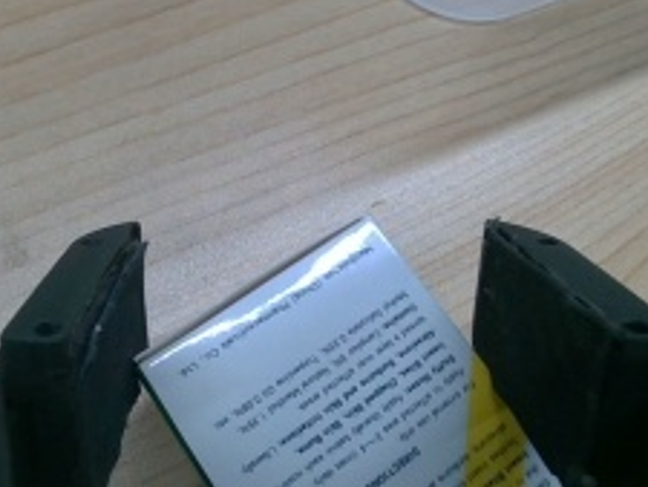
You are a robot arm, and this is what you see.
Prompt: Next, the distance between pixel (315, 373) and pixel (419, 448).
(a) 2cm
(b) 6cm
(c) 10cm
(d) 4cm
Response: a

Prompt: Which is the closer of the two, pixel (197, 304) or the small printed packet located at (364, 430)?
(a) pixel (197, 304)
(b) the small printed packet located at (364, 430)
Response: b

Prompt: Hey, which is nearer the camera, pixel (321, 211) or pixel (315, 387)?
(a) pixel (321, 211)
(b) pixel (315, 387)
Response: b

